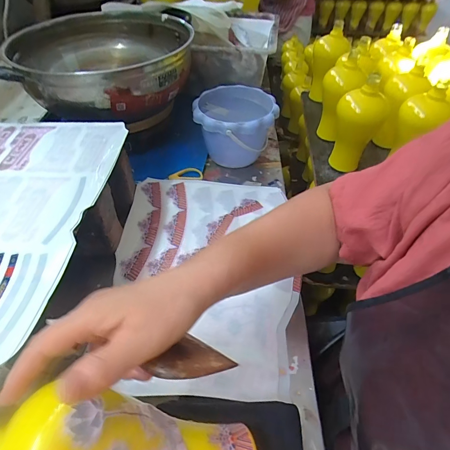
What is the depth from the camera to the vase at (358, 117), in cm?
72.9
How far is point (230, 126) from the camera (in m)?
0.58
